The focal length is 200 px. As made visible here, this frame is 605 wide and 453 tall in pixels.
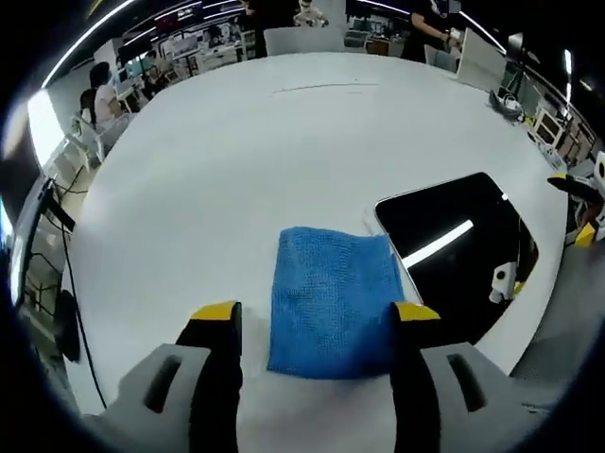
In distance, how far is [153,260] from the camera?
0.153 meters

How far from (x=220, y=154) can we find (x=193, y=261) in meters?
0.154

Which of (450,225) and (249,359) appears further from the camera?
(450,225)

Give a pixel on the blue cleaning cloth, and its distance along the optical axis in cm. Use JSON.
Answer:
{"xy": [331, 301], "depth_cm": 12.4}

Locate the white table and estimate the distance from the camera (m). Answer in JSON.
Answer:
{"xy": [217, 160], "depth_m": 0.231}

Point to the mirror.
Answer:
(454, 250)

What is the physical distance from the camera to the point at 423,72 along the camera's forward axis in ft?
2.115

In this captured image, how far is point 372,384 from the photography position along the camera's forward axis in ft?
0.321

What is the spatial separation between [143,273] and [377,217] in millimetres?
238

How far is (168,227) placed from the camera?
17.5cm

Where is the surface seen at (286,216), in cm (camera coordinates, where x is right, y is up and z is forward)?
(-2.1, 0.6, 17.9)

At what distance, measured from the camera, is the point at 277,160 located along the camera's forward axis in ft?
0.732

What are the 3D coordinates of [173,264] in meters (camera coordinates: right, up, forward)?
(-0.128, -0.039, 0.152)

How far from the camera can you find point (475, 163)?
0.233 meters

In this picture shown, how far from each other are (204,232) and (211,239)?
1.2 centimetres

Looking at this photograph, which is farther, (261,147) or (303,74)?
(303,74)

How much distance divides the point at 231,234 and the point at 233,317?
0.096 m

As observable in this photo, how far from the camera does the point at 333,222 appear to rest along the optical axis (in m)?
0.174

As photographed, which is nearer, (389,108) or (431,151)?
(431,151)

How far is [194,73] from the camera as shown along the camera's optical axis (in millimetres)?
2139
